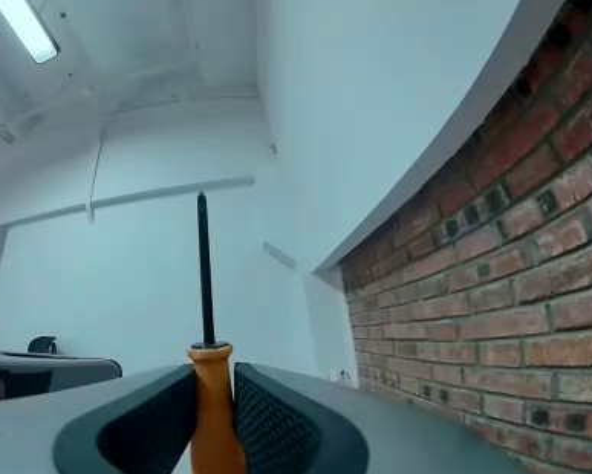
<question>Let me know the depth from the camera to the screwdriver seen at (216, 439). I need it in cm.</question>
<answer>Depth: 8.5 centimeters.</answer>
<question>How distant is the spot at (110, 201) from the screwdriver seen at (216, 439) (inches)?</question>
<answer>approx 70.2 inches</answer>
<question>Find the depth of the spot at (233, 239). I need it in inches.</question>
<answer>54.1 inches from the camera.</answer>
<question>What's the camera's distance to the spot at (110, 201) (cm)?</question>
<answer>The depth is 128.6 centimeters.</answer>
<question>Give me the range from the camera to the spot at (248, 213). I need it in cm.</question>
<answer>It's about 146.6 centimeters away.</answer>
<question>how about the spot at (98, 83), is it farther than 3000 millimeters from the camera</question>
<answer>no</answer>
